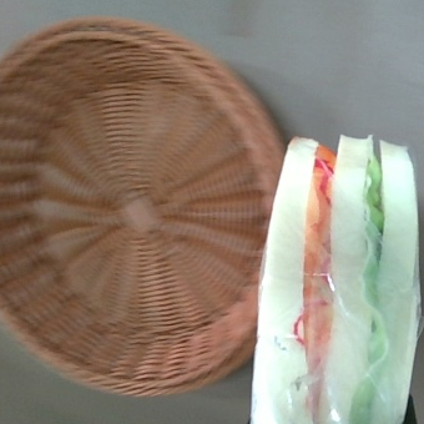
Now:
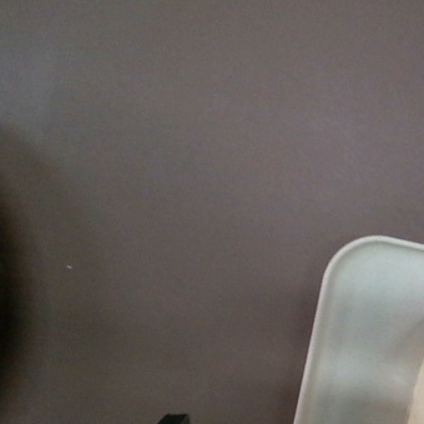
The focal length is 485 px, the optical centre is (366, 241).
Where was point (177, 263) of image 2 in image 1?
out of view
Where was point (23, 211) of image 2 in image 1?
hidden
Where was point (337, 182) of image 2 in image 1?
out of view
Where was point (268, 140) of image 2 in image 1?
out of view
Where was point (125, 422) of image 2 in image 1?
hidden
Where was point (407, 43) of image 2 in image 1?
out of view
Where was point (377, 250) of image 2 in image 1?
out of view
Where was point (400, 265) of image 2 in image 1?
out of view
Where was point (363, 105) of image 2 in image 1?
out of view
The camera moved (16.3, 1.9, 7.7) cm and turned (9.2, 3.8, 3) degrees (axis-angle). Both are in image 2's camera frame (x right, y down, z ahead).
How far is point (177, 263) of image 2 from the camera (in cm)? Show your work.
In image 1: out of view, so can't triangulate
Estimated depth ≈ 29.9 cm
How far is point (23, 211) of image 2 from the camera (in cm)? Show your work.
In image 1: hidden, so can't triangulate
Estimated depth ≈ 30.6 cm
